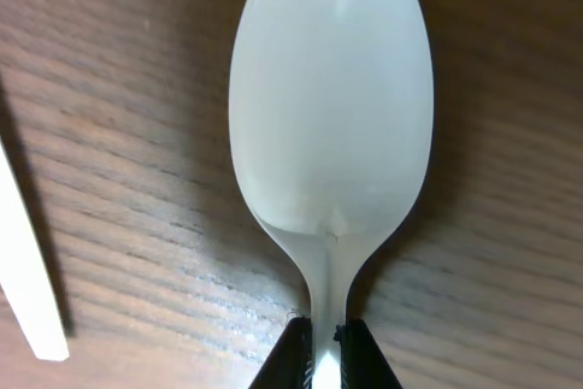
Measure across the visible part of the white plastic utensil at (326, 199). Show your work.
Real span ≈ 3.5 cm
Endpoints: (246, 199), (414, 199)
Apparent span = 414 - 246 = 168 px
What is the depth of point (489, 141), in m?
0.08
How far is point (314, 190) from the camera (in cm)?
8.1
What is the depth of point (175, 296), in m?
0.10
